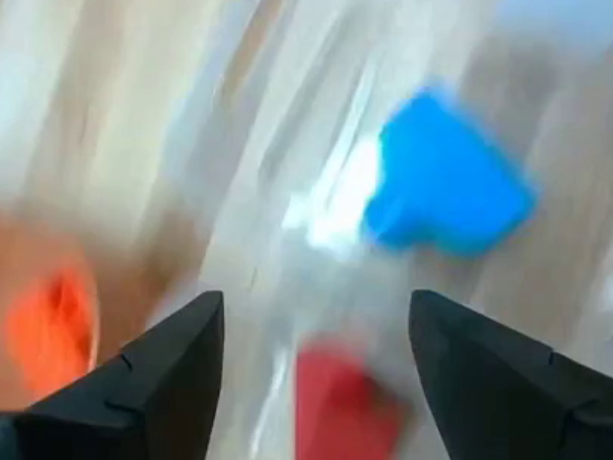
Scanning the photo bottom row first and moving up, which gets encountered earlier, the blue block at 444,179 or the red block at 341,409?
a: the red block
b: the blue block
a
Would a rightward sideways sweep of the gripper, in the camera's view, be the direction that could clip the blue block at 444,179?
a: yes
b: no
a
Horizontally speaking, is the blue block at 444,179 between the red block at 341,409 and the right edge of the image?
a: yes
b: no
a
